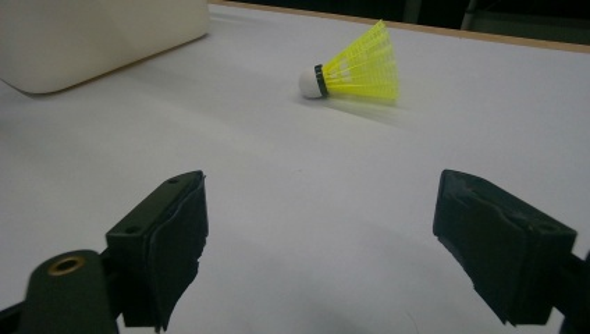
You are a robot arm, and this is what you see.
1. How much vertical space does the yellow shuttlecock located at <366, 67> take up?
About 2.1 in
